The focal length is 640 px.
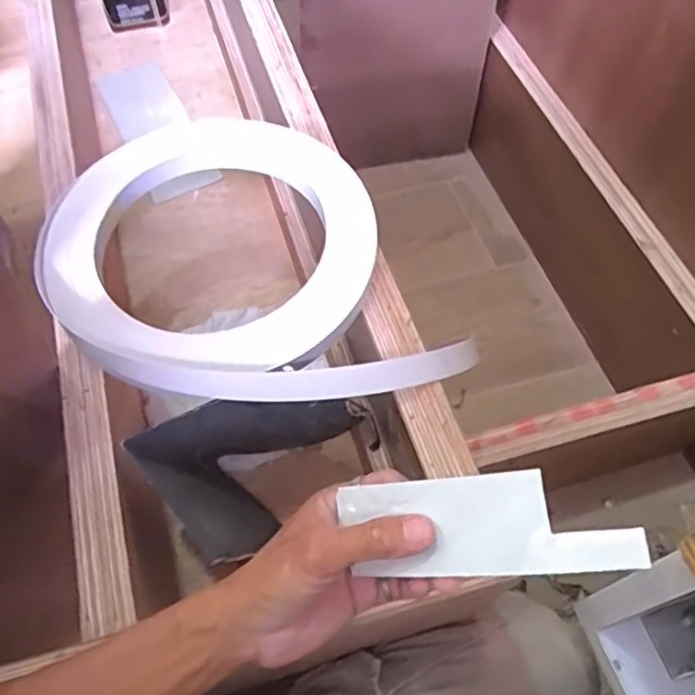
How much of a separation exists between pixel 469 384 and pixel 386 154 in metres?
0.46

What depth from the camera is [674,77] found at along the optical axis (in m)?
0.78

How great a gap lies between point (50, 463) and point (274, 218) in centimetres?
35.2

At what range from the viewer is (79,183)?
545 millimetres

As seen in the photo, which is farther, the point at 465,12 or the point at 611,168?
the point at 465,12

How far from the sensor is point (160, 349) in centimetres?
46.3

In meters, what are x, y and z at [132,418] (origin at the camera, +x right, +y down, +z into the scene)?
(-0.169, 0.056, 0.498)

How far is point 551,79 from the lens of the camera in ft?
3.25

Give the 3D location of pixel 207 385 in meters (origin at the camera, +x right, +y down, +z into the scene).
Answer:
(-0.095, 0.026, 0.434)

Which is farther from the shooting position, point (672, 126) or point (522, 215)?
point (522, 215)

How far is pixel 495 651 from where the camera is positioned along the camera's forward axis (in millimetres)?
518

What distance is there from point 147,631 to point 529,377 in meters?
0.73

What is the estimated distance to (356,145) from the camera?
3.707ft

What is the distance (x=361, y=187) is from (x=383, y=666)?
15.16 inches

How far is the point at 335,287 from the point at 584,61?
0.65m

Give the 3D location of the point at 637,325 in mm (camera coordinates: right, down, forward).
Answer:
(355, -27, 816)

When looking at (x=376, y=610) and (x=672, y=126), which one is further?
(x=672, y=126)

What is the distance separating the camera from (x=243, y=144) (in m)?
0.58

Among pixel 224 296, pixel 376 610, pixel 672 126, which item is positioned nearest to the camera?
pixel 376 610

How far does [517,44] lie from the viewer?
1028 millimetres

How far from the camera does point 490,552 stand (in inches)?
12.83

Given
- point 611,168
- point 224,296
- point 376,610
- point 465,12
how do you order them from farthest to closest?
point 465,12, point 611,168, point 224,296, point 376,610

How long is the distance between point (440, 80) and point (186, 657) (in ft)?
3.21
